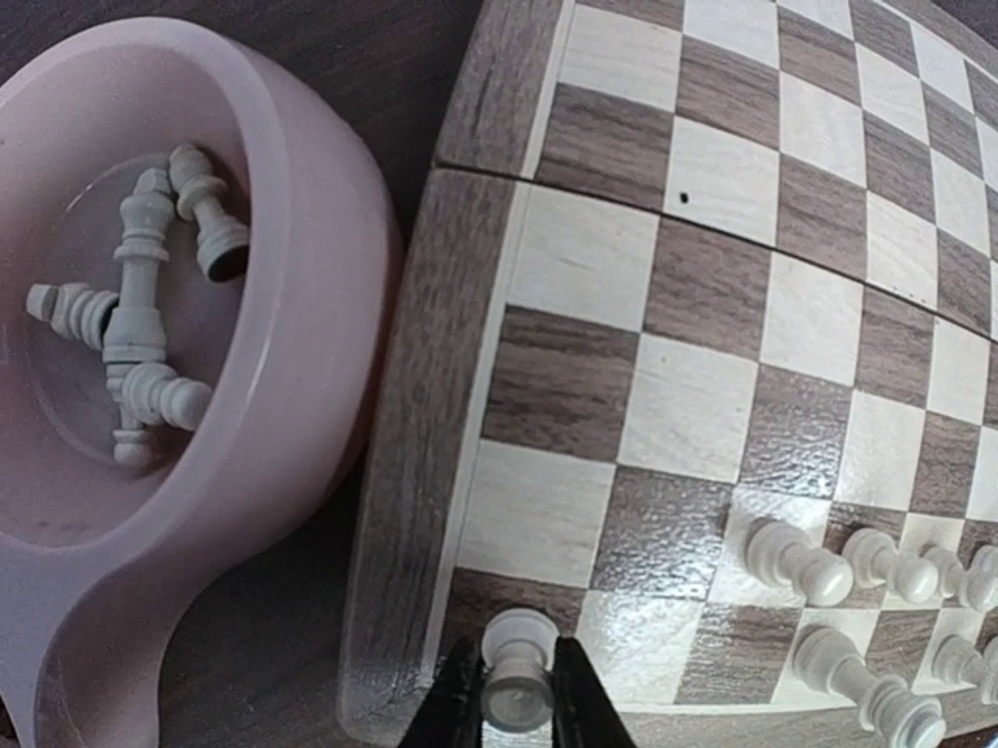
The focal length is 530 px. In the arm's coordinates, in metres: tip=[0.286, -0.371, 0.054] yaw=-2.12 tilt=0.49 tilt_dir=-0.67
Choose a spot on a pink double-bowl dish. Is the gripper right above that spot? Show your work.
Pink double-bowl dish: pixel (109, 549)
Spot straight below the gripper: (519, 661)
Offset right in the picture ≈ -0.084 m
Offset up in the picture ≈ 0.019 m
Picture right, in the arm's axes = (cos(yaw), sin(yaw)) = (cos(-2.12), sin(-2.12)) = (-0.522, -0.853)
Picture up, in the arm's axes = (-sin(yaw), cos(yaw)) = (0.853, -0.522)
Move = offset right × picture right + offset up × picture up = -0.084 × (-0.522, -0.853) + 0.019 × (0.853, -0.522) = (0.060, 0.062) m
Target = tip + move = (0.286, -0.371) + (0.060, 0.062) = (0.346, -0.309) m
Length of the move = √(0.060² + 0.062²) = 0.086 m
Lined up (within 0.02 m)? 0.086 ≥ 0.02, so no
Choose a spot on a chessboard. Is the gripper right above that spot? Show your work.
Chessboard: pixel (697, 312)
Spot straight below the gripper: (519, 661)
Offset right in the picture ≈ 0.042 m
Offset up in the picture ≈ 0.071 m
Picture right, in the arm's axes = (cos(yaw), sin(yaw)) = (cos(-2.12), sin(-2.12)) = (-0.522, -0.853)
Picture up, in the arm's axes = (-sin(yaw), cos(yaw)) = (0.853, -0.522)
Move = offset right × picture right + offset up × picture up = 0.042 × (-0.522, -0.853) + 0.071 × (0.853, -0.522) = (0.039, -0.073) m
Target = tip + move = (0.286, -0.371) + (0.039, -0.073) = (0.325, -0.444) m
Length of the move = √(0.039² + (-0.073)²) = 0.083 m
Lined up (within 0.02 m)? 0.083 ≥ 0.02, so no
